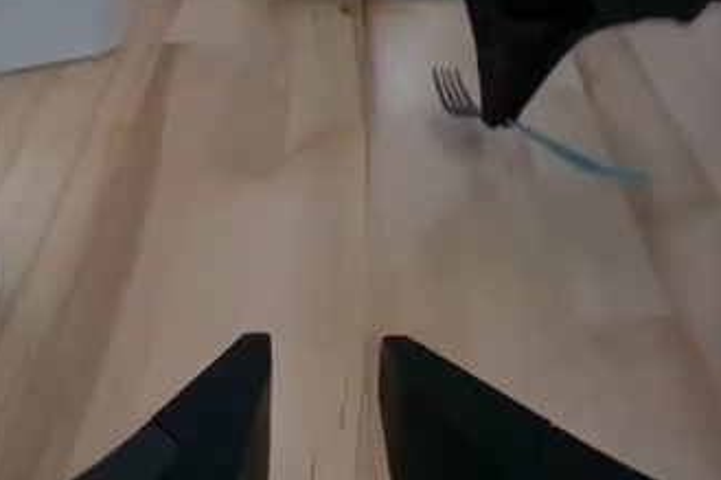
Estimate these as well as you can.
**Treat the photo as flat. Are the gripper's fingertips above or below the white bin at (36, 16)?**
below

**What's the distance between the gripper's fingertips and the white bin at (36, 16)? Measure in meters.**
0.412

